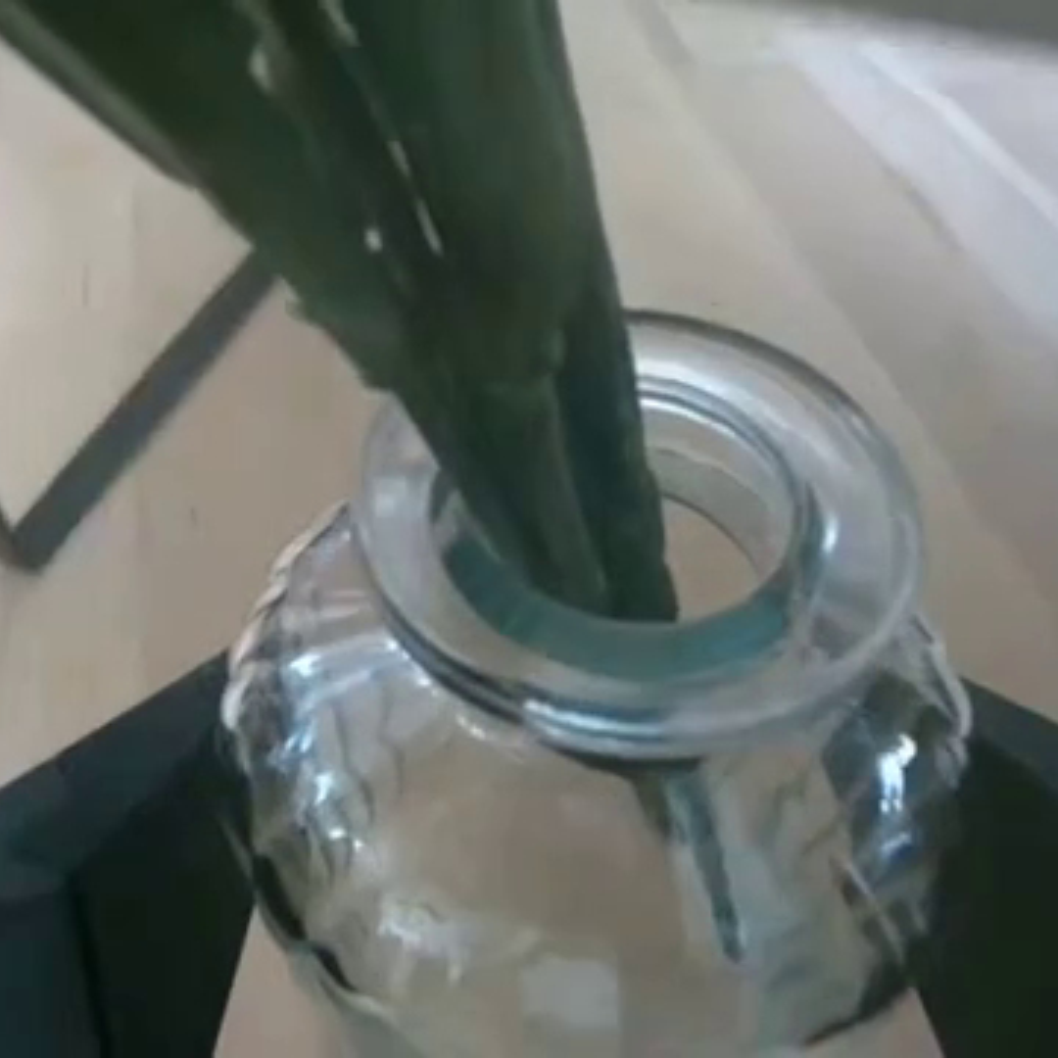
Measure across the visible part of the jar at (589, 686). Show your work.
Real size ≈ 6.4 cm
Endpoints: (230, 686), (959, 686)
Apparent size = 959 - 230 = 729 px
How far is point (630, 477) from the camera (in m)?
0.07
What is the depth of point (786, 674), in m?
0.07
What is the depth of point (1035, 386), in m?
0.24
